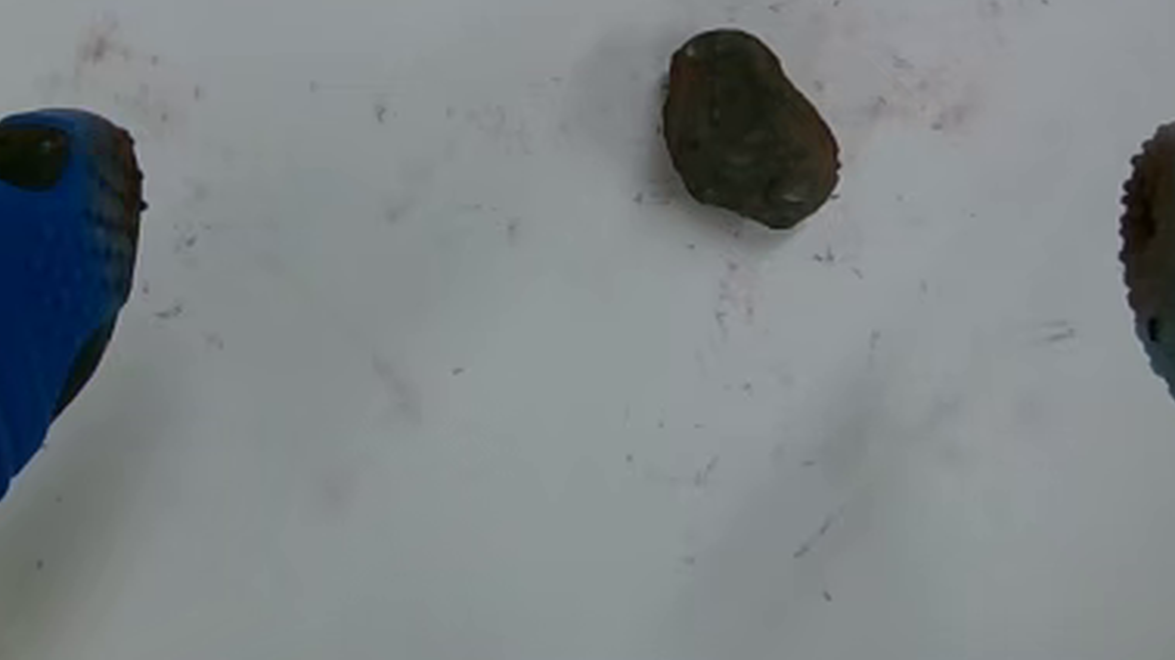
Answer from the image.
The breadth of the mineral is about 2.8 centimetres.
A straight line from the white paper at (460, 593) to the mineral at (748, 128) would be 7.9 centimetres long.
Measured from the camera, the white paper is 17.5 centimetres away.
